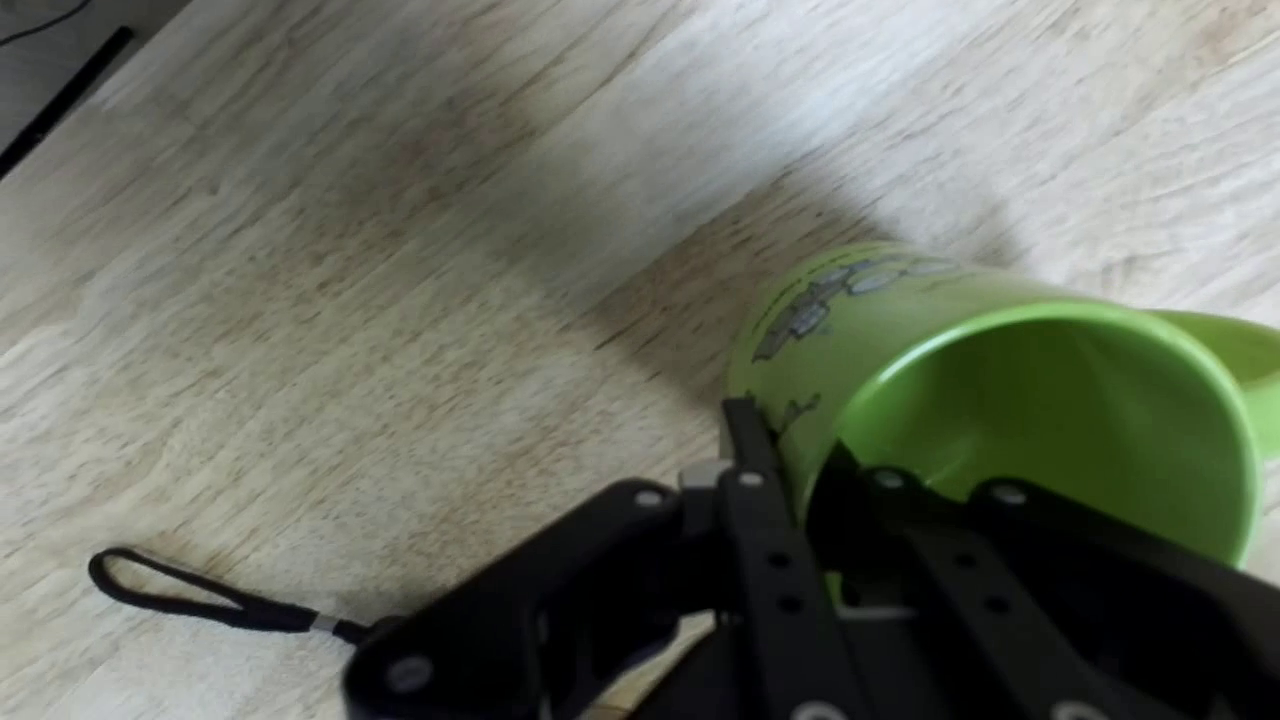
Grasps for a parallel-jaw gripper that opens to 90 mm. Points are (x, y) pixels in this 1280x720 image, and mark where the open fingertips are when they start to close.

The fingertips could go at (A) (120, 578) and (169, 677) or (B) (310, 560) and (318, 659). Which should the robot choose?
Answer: B

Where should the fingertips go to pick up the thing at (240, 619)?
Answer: [[240, 667], [265, 545]]

